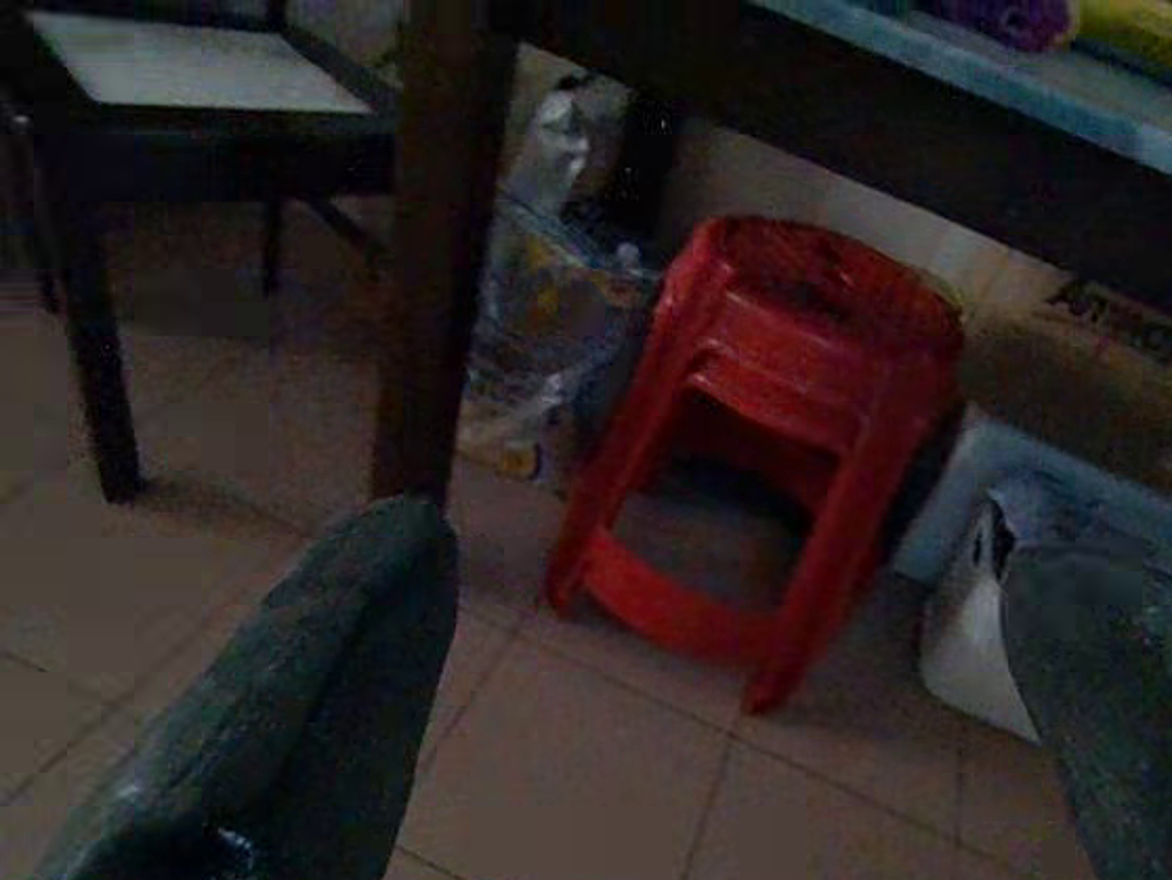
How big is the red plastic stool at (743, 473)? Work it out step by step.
Actual span ≈ 47.2 cm
Edge pixels: (660, 640), (858, 244)
Span in the image = √((858 − 660)² + (640 − 244)²) = 443 px
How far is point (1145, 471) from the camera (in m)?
1.08
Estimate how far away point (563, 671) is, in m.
0.95
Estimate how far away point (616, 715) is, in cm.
93.1
